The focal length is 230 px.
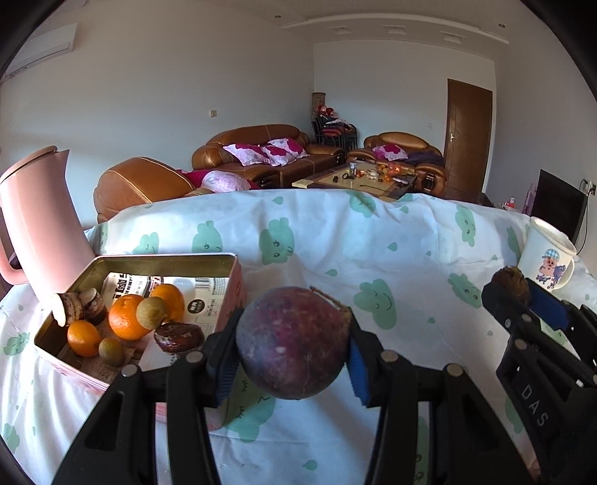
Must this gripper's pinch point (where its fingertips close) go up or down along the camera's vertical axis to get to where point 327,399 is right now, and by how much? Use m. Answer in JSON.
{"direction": "down", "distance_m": 0.065}

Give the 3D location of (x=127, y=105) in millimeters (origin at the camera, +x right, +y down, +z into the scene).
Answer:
(-1590, -1444, 1394)

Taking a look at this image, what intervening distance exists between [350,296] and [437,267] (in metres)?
0.140

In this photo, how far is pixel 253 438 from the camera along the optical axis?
109 mm

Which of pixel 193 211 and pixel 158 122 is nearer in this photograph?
pixel 193 211

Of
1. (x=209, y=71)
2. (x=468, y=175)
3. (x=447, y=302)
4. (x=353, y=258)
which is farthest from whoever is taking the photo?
(x=468, y=175)

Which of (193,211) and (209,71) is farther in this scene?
(209,71)

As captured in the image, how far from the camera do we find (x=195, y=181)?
123.7 cm

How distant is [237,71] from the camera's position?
89.21 inches

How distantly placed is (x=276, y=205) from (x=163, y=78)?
258.0 centimetres

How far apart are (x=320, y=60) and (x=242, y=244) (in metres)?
4.956

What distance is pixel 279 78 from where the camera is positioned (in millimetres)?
2908

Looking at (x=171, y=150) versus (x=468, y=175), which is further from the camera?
(x=468, y=175)

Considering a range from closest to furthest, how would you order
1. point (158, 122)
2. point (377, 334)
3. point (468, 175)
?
point (377, 334) < point (158, 122) < point (468, 175)

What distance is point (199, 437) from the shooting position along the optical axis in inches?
1.60

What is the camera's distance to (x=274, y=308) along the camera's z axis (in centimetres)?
8.7

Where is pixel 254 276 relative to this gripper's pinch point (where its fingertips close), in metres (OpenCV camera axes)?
(-0.041, -0.012, 0.113)

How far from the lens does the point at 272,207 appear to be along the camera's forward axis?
28.2 centimetres

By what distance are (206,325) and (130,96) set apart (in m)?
2.486

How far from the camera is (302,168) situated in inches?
97.36

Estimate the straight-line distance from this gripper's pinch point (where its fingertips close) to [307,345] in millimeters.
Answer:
53

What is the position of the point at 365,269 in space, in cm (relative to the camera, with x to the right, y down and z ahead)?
(8.7, 1.7, 26.0)

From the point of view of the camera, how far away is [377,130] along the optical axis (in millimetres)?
3563

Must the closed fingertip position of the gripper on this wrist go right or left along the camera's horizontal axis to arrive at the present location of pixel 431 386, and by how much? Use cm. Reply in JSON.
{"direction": "right", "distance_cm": 5.0}

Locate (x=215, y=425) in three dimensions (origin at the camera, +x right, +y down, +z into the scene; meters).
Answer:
(-0.049, 0.109, 0.110)

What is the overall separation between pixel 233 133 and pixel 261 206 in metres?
2.637

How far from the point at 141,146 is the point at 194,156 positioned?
2.184 feet
